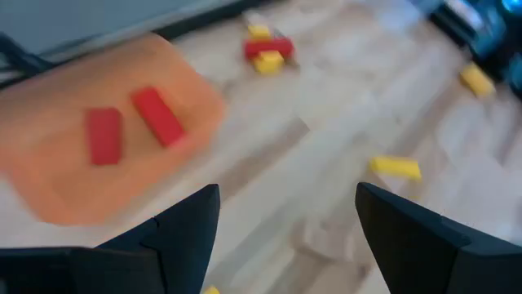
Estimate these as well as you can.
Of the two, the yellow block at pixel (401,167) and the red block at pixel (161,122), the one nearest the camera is the red block.
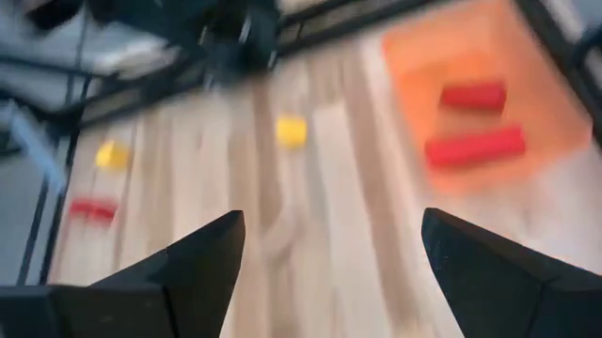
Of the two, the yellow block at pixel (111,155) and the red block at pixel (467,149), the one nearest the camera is the red block.
